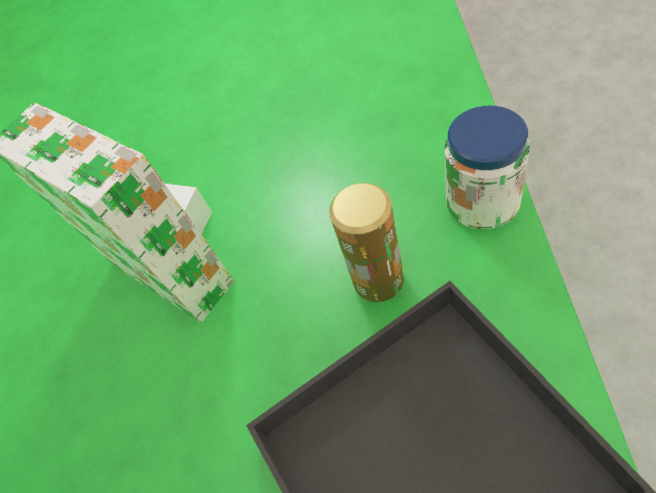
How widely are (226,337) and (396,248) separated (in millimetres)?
206

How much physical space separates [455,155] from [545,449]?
10.34 inches

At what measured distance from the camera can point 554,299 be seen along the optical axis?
0.506 m

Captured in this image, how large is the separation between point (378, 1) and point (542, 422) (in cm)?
64.5

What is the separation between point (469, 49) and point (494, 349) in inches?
16.79

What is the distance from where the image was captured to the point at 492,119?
1.630ft

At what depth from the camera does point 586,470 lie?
1.390ft

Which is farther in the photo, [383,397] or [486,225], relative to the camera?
[486,225]

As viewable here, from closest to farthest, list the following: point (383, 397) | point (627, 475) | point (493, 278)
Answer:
point (627, 475), point (383, 397), point (493, 278)

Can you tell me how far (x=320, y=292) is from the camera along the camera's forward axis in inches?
22.12

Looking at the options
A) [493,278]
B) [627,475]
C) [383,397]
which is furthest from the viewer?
[493,278]

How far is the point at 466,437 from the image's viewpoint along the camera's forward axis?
0.454m

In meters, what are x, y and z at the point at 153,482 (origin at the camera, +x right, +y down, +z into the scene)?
(-0.161, 0.218, 0.490)

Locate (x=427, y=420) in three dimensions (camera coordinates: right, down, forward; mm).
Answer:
(87, 152, 468)

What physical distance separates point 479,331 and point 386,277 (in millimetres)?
98

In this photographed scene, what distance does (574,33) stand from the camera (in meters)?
1.932

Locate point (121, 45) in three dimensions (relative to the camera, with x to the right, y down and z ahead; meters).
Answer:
(-0.351, -0.342, 0.897)

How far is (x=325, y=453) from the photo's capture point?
47.0 cm

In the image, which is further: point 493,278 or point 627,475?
point 493,278

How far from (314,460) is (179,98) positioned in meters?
0.558

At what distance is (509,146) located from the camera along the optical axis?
0.476m

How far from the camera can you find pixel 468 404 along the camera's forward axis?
46.8cm
